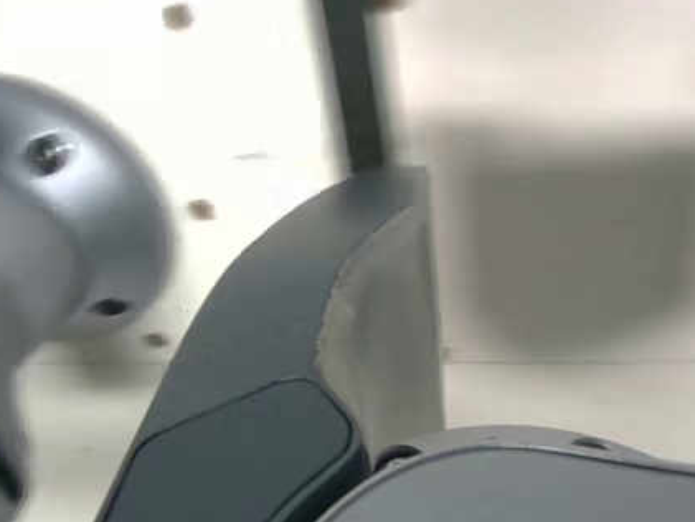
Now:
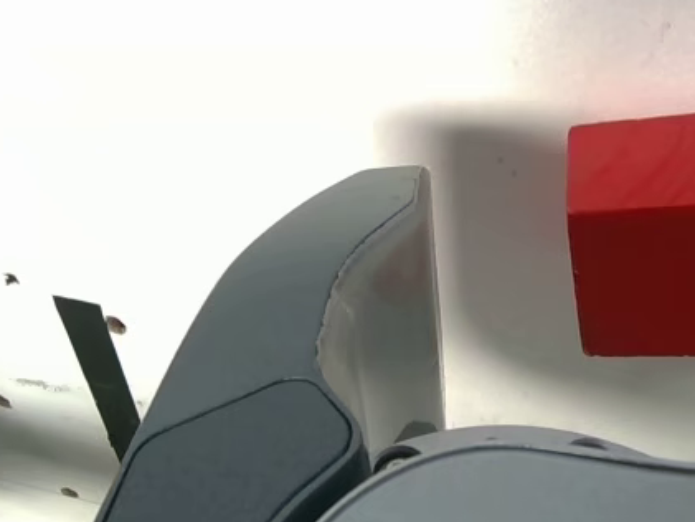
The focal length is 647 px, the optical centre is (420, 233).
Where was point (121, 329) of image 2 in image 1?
[395, 3]
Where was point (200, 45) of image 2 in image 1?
out of view
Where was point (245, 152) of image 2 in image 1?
out of view
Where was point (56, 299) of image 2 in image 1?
out of view
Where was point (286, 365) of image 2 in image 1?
on the gripper
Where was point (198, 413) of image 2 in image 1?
on the gripper
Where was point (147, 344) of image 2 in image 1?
[431, 19]
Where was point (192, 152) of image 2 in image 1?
out of view
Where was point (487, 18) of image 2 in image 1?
out of view
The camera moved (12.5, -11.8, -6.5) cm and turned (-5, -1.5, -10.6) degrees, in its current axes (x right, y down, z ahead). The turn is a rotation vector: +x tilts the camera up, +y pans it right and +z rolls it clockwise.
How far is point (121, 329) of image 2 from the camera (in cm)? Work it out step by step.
In image 1: (395, 3)
Lens distortion: small
Corrected for the turn = (395, 3) rotated by (5, 1.5, 10.6) degrees = (461, -62)
Disparity in y = -62 − 329 = -391 px
Pixels from centre = -62 − 233 = -295 px
Depth = (focal length × move down − pixels from centre × move ahead) / disparity = (647 × (-11.8) − (-295) × (-6.5)) / (-391) = (-7634.6 − 1917.5) / (-391) = -9552.1 / (-391) = 24.4 cm
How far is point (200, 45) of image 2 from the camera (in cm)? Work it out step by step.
In image 1: out of view, so can't triangulate
Estimated depth ≈ 16.8 cm
